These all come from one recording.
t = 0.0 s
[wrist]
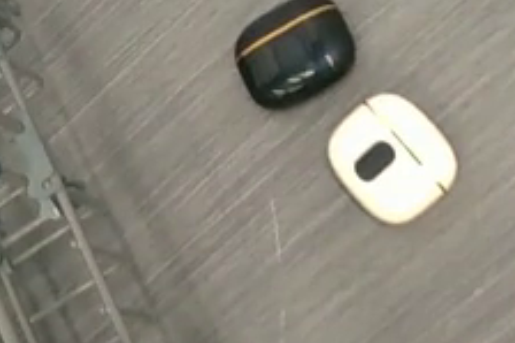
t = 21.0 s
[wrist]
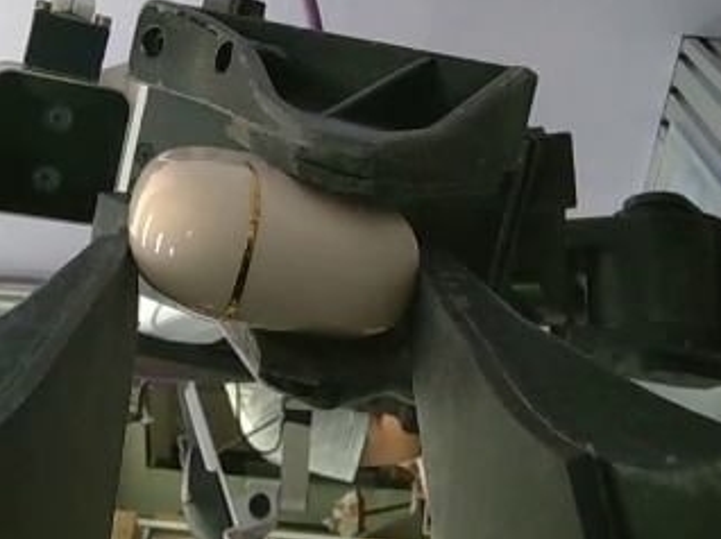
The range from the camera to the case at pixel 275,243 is 12 centimetres.
